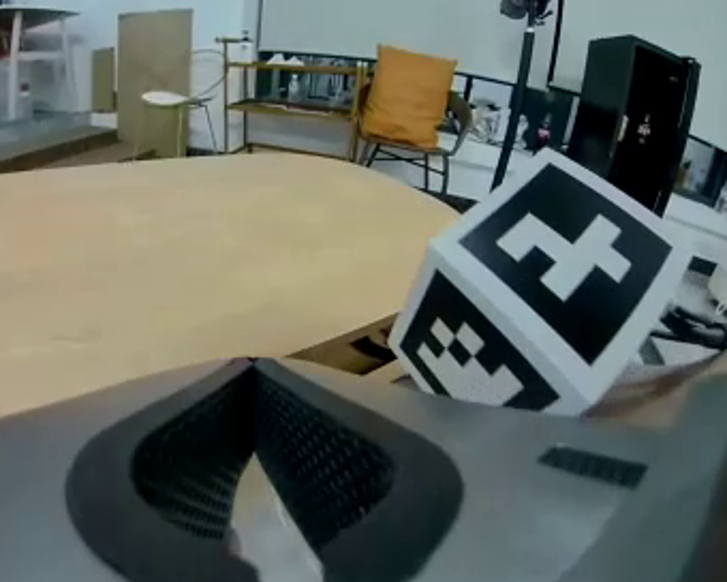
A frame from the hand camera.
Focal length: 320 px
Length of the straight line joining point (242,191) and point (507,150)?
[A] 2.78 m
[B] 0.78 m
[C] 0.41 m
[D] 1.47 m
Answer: [D] 1.47 m
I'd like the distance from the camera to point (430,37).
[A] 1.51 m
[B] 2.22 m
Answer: [A] 1.51 m
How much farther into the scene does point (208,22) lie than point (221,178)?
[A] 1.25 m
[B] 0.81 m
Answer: [B] 0.81 m
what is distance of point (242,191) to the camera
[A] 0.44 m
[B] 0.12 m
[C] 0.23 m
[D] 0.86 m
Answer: [A] 0.44 m
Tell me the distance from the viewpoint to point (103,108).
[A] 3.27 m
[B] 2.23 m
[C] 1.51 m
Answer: [C] 1.51 m
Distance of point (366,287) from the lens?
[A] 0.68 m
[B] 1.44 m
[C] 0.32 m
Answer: [C] 0.32 m
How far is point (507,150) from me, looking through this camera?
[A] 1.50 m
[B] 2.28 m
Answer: [A] 1.50 m
